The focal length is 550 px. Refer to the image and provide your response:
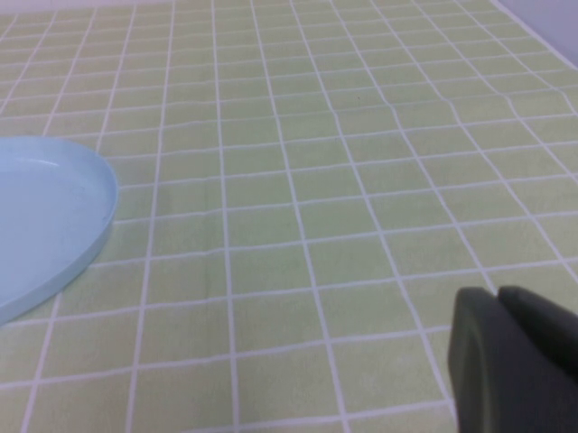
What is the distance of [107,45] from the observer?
590mm

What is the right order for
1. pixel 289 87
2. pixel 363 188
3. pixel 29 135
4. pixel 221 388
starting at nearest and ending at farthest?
pixel 221 388 → pixel 363 188 → pixel 29 135 → pixel 289 87

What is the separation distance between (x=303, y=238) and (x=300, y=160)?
90mm

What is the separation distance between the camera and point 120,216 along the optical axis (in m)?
0.37

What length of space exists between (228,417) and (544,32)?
23.61 inches

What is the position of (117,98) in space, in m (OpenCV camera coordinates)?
(-0.153, -0.117, 0.499)

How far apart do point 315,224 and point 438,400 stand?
14.1 cm

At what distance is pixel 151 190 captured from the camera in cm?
39.2

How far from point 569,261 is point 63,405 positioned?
0.29 meters

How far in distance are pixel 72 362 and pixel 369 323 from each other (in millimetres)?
156

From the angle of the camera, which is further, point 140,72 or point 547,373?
point 140,72

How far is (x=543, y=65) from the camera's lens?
0.53 meters

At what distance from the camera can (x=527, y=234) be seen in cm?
34.8

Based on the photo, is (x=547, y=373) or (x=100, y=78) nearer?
(x=547, y=373)

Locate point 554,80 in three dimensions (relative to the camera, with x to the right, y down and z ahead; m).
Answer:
(0.245, -0.135, 0.506)

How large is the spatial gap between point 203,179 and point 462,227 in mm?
184

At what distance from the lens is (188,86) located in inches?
20.30

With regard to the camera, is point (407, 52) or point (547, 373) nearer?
point (547, 373)

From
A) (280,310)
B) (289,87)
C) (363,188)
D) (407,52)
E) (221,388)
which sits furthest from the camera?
(407,52)

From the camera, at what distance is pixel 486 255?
0.33 m

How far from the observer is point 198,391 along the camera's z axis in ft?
0.88

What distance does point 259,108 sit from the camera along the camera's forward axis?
0.48 metres

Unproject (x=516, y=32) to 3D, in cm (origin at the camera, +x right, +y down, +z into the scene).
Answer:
(24.5, -21.1, 59.2)
